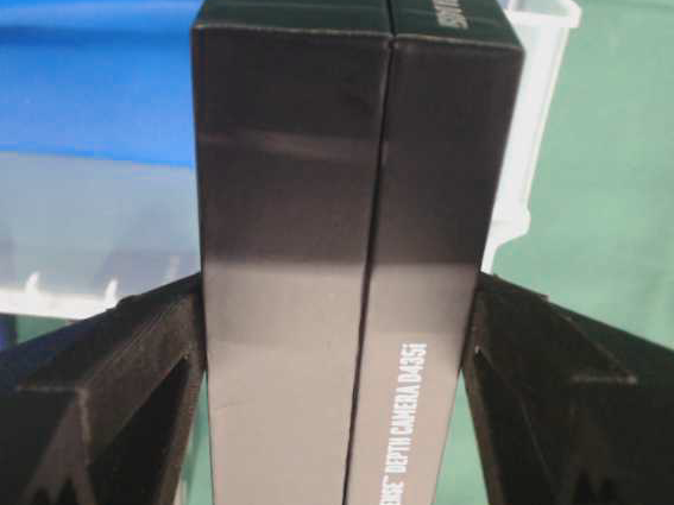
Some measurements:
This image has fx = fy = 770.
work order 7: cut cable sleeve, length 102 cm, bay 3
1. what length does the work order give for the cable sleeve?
the work order says 102 cm.
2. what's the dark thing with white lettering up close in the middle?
a depth camera box
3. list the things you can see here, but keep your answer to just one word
box
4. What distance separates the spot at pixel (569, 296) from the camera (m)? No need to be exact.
0.48 meters
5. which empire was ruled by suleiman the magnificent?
the ottoman empire
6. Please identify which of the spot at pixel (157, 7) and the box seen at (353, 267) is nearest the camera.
the box seen at (353, 267)
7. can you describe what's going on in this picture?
a dark box with white lettering for a d435i depth camera is held between two black gripper fingers. behind it there's something blue and some clear or whitish plastic containers, all over a green surface. the background is a bit blurry.
